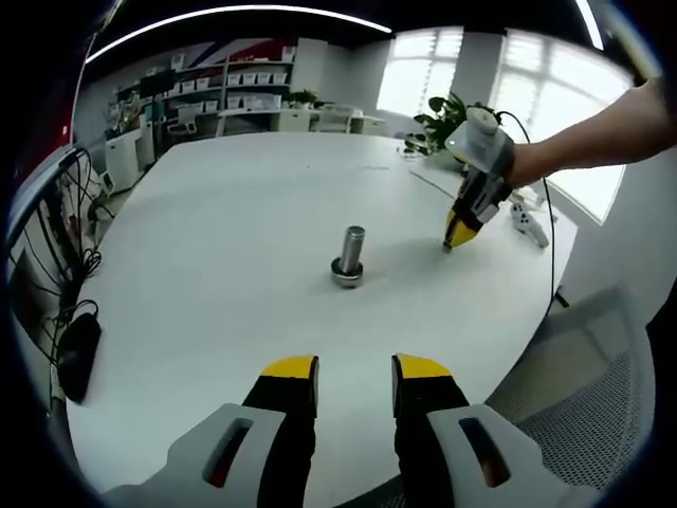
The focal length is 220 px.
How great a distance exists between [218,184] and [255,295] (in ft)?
1.08

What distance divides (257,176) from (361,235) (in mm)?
369

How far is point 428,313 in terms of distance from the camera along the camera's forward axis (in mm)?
240

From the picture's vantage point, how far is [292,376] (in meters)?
0.08

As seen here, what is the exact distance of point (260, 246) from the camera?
0.28 meters

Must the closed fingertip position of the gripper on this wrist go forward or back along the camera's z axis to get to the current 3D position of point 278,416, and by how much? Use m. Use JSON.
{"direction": "back", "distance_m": 0.067}

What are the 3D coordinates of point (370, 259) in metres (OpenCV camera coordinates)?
(0.027, 0.003, 0.297)

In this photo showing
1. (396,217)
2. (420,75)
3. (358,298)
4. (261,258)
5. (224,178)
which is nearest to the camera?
(358,298)

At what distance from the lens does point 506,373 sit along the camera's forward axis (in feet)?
0.60

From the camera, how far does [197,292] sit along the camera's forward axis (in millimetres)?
204

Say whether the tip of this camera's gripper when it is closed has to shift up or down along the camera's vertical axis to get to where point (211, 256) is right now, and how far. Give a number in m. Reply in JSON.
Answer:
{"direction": "up", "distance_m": 0.052}

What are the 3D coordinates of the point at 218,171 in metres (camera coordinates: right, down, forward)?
(-0.332, -0.215, 0.463)

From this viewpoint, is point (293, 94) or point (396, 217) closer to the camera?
point (396, 217)

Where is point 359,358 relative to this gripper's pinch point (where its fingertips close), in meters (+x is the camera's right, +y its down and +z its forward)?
(0.010, 0.040, 0.064)

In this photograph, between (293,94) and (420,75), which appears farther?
(420,75)

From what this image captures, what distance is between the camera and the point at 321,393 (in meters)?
0.16

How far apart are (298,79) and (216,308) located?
5.61m

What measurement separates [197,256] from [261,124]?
5.13 m

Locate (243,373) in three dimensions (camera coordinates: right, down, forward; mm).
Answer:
(-90, 97, 155)

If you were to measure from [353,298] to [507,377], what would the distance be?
0.709 ft

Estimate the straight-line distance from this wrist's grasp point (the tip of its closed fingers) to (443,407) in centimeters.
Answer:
7.1

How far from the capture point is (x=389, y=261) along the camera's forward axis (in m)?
0.30

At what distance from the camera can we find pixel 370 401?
0.16 meters

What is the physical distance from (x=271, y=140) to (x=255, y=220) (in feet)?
2.08

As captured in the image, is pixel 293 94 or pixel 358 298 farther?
pixel 293 94

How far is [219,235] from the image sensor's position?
0.28 metres

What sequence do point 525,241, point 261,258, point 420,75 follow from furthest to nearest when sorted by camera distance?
point 420,75 → point 525,241 → point 261,258
